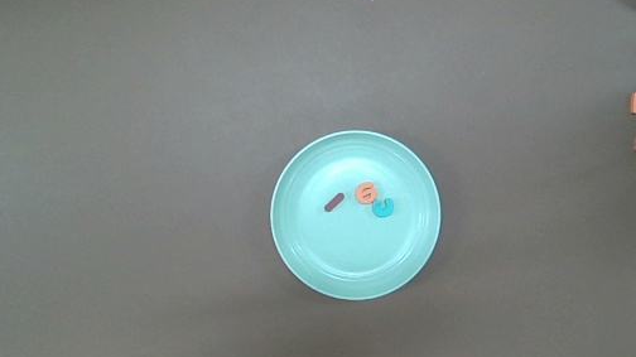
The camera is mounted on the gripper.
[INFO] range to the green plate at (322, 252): 58.7 centimeters.
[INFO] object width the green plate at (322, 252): 19.8 centimeters.
